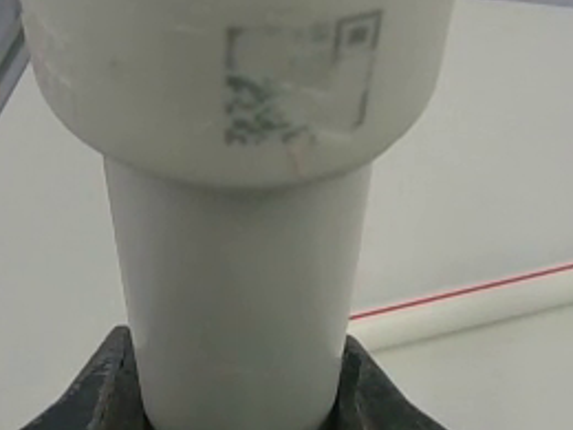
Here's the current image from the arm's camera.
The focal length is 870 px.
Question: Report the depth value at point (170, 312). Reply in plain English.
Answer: Depth: 3.6in.

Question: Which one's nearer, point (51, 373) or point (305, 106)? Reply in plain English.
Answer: Going with point (305, 106).

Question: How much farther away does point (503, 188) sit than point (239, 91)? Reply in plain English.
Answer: 19.0in.

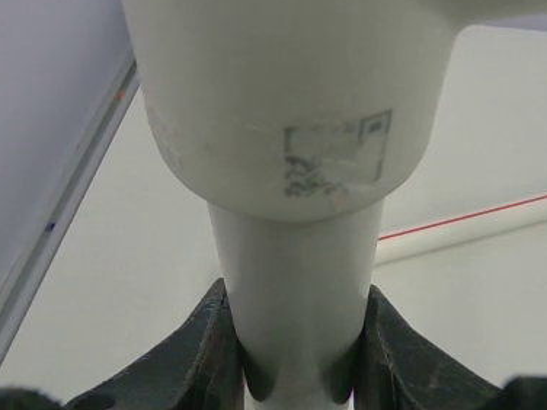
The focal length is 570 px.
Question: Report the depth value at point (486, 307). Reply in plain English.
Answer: Depth: 16.7in.

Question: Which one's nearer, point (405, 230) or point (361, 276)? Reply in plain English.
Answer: Going with point (361, 276).

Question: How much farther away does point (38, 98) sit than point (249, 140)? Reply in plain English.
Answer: 18.3in.

